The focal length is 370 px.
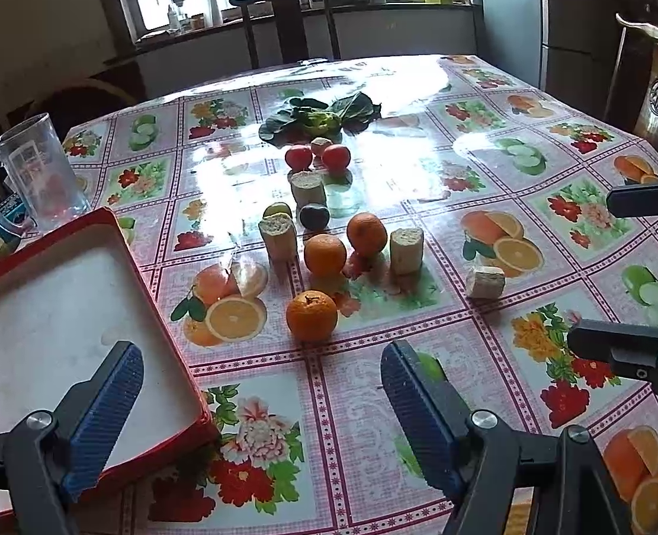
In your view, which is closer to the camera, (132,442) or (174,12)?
(132,442)

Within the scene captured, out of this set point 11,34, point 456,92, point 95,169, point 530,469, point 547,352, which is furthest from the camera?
point 11,34

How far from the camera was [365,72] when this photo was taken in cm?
59.1

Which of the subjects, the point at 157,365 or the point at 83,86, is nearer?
the point at 157,365

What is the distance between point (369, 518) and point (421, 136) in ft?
1.458

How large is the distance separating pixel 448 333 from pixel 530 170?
0.262 metres

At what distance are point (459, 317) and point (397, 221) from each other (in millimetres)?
121

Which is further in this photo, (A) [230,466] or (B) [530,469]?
(A) [230,466]

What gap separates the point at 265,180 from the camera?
411mm

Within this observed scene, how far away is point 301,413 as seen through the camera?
211 millimetres

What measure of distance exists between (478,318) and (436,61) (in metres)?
0.578

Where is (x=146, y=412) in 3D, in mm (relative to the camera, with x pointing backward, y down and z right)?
(-207, 99, -117)

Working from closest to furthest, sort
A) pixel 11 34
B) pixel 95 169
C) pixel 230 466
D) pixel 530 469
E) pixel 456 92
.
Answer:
pixel 530 469 → pixel 230 466 → pixel 95 169 → pixel 456 92 → pixel 11 34

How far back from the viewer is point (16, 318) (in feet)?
0.870

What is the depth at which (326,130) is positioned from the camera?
0.469 m

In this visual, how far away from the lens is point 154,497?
0.167 metres

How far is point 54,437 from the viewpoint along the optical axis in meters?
0.059

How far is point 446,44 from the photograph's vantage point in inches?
61.22

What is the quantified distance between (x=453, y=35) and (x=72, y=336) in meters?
1.992

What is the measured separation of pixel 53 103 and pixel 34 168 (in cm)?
156.1

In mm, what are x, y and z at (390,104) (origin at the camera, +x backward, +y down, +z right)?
(-520, -247, 103)

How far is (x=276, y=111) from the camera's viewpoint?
0.526 meters

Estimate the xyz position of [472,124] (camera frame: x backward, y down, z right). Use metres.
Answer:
(-0.480, -0.203, 0.220)
